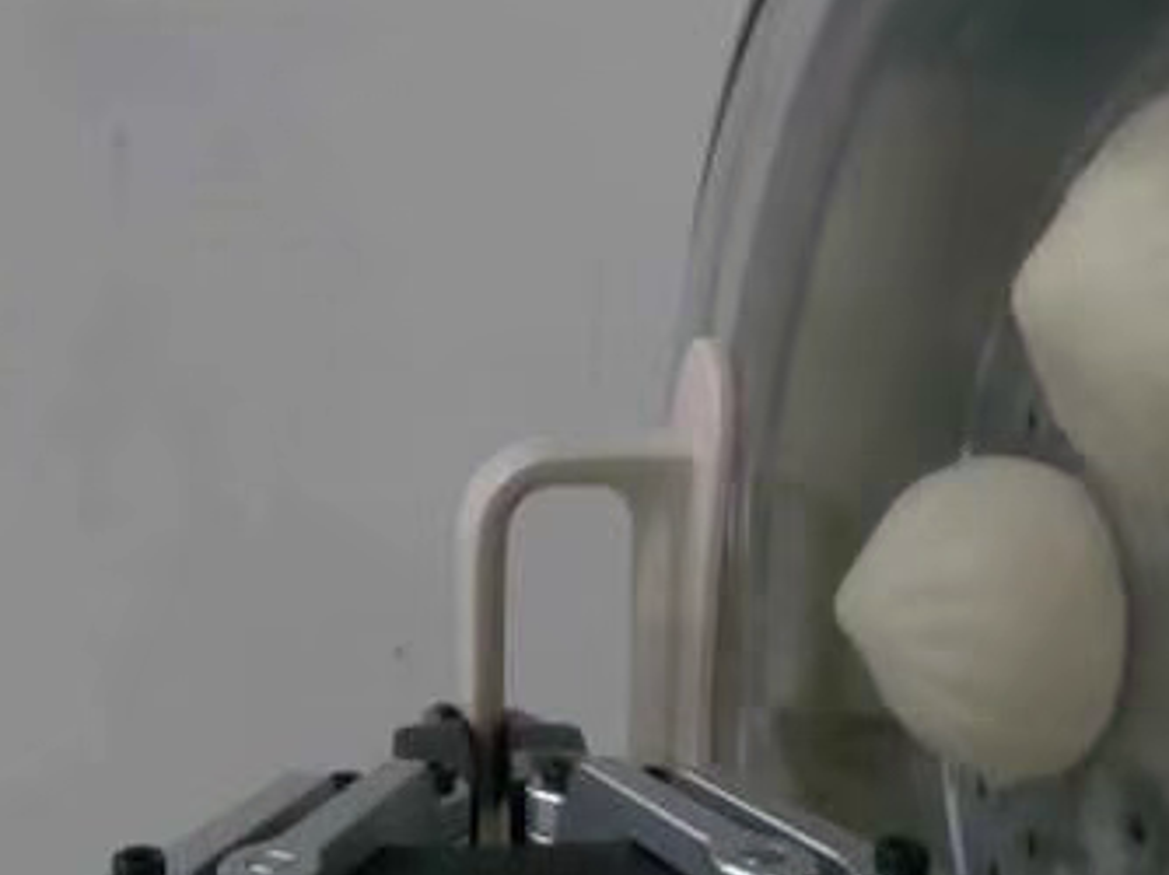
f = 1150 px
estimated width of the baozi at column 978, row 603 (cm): 6.4
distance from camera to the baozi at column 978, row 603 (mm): 262
